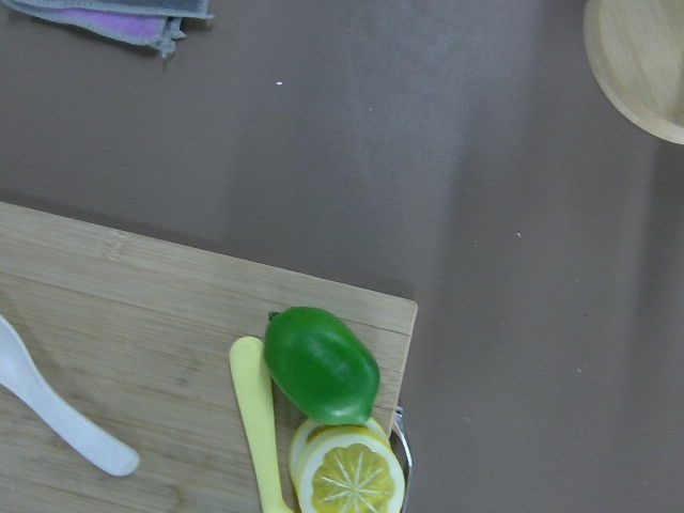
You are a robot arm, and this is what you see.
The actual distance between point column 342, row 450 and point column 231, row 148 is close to 0.20 metres.
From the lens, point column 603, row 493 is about 0.30 metres away.
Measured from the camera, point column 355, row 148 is 0.32 metres away.
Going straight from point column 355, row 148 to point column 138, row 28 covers 0.16 metres.
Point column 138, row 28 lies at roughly 0.32 metres from the camera.
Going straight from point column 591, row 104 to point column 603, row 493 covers 0.24 metres.
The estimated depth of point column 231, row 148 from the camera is 0.32 metres.
